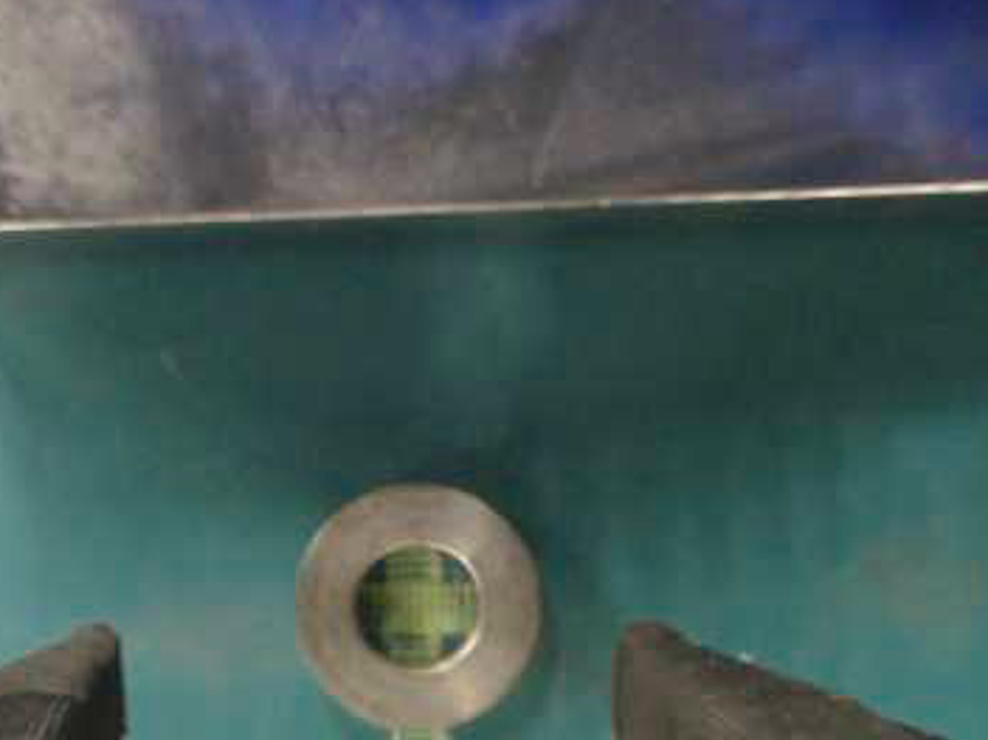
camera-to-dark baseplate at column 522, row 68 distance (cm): 15.1
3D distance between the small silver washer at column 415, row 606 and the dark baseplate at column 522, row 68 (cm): 5.2
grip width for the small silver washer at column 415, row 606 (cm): 2.3
